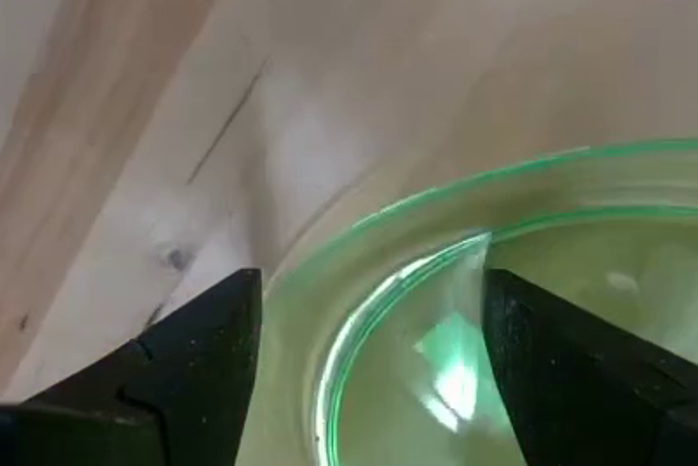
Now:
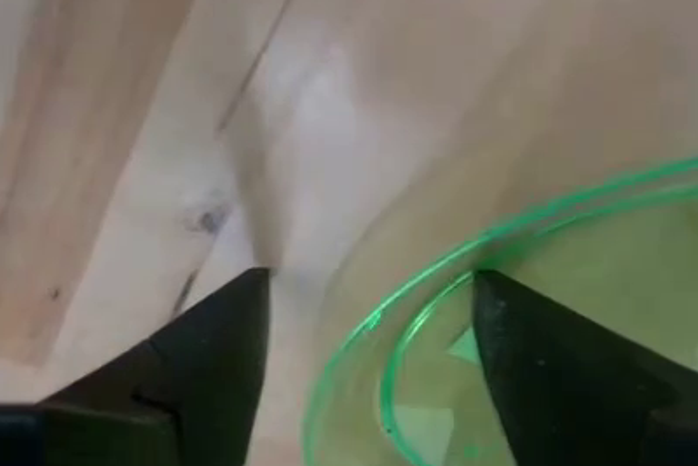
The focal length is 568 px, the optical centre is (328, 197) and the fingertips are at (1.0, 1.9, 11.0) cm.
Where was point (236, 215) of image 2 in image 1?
[204, 253]
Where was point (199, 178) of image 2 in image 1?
[172, 217]
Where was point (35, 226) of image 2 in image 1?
[14, 252]
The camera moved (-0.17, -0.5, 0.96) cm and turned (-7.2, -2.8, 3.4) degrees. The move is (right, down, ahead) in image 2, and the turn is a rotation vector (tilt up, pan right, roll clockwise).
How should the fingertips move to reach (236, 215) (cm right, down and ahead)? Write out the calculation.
In image 1: (204, 253)
Lens distortion: small
With the camera's turn undone = (204, 253) rotated by (7.2, 2.8, -3.4) degrees = (235, 188)
Parallax in y = 188 - 215 = -27 px
Pixels from centre = 188 - 197 = -9 px
Depth = (focal length * move down - pixels from centre * move ahead) / parallax = (568 * (-0.5) - (-9) * 0.96) / (-27) = (-284 - (-8.64)) / (-27) = -275.36 / (-27) = 10.2 cm
Right of the camera = (x - centre x) * depth / focal length = (236 - 328) * 10.2 / 568 = -1.7 cm
Down from the camera = (y - centre y) * depth / focal length = (215 - 197) * 10.2 / 568 = 0.3 cm
Offset = (right, down, depth) - fingertips = (-1.7, 0.3, 10.2) - (1.0, 1.9, 11.0) = (-2.7, -1.6, -0.8) cm
Between the fingers? maybe
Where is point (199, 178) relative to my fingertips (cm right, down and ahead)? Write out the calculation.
In image 1: (172, 217)
Lens distortion: small
With the camera's turn undone = (172, 217) rotated by (7.2, 2.8, -3.4) degrees = (200, 154)
Parallax in y = 154 - 178 = -24 px
Pixels from centre = 154 - 197 = -43 px
Depth = (focal length * move down - pixels from centre * move ahead) / parallax = (568 * (-0.5) - (-43) * 0.96) / (-24) = (-284 - (-41.28)) / (-24) = -242.72 / (-24) = 10.1 cm
Right of the camera = (x - centre x) * depth / focal length = (199 - 328) * 10.1 / 568 = -2.3 cm
Down from the camera = (y - centre y) * depth / focal length = (178 - 197) * 10.1 / 568 = -0.3 cm
Offset = (right, down, depth) - fingertips = (-2.3, -0.3, 10.1) - (1.0, 1.9, 11.0) = (-3.3, -2.2, -0.9) cm
Between the fingers? no
